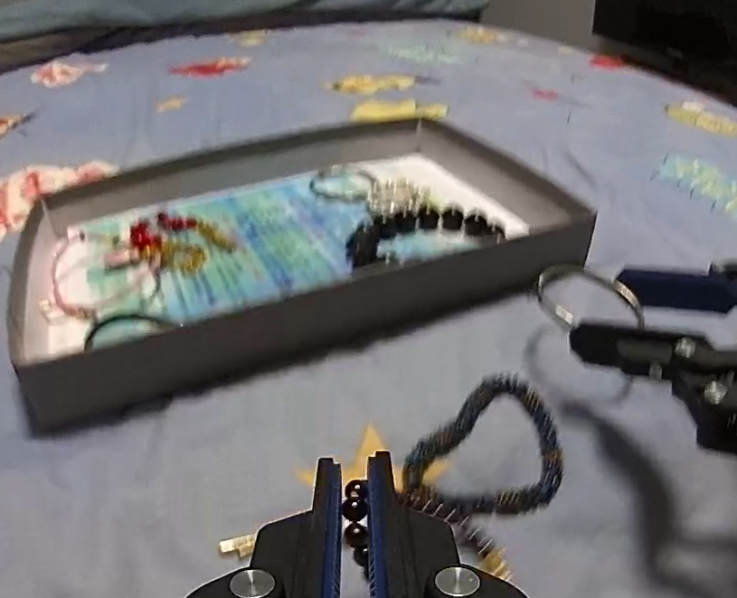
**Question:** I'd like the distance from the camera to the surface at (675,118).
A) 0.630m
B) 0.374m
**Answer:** A

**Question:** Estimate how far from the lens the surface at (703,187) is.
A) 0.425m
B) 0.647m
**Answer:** A

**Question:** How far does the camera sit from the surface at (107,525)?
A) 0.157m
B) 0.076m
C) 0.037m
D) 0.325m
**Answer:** A

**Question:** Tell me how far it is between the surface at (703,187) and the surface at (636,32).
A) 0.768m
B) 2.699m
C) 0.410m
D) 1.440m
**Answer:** D

